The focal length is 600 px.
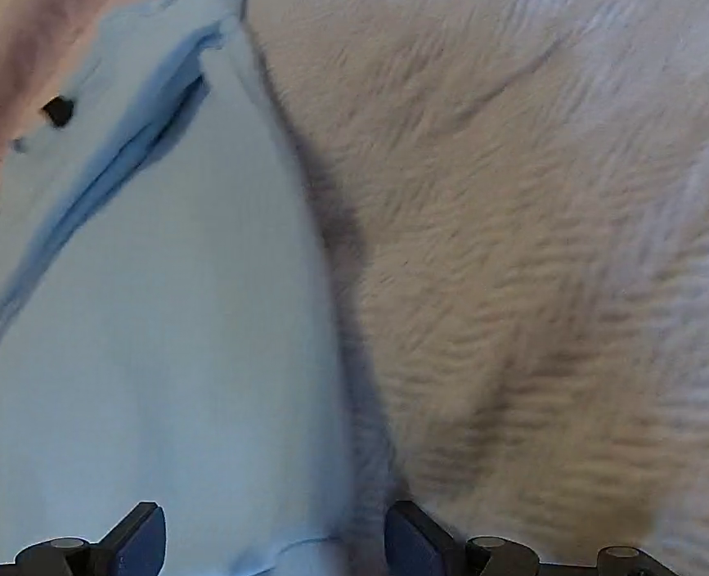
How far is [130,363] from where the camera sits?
24.3cm

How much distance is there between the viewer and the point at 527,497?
0.409ft

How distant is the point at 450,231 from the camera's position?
16.0 centimetres

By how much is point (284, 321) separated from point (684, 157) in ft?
0.41

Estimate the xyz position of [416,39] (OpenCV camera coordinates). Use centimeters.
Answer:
(2.4, -8.5, 19.7)

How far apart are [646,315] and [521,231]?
0.04 m

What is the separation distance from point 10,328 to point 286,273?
0.917ft

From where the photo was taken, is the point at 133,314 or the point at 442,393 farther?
the point at 133,314

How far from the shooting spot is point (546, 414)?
12.8 cm

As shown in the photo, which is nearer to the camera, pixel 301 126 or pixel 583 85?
pixel 583 85

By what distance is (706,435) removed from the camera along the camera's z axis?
3.95 inches

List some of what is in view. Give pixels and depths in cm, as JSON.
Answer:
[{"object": "white textured blanket", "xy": [639, 212], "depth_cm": 12.6}]

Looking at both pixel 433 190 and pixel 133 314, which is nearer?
pixel 433 190

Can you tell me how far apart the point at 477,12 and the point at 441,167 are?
0.06 meters

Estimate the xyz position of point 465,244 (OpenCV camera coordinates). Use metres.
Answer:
(0.029, -0.012, 0.155)

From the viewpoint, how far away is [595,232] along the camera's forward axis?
0.432ft

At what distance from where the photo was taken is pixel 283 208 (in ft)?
0.67

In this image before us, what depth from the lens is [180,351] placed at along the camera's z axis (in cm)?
22.1
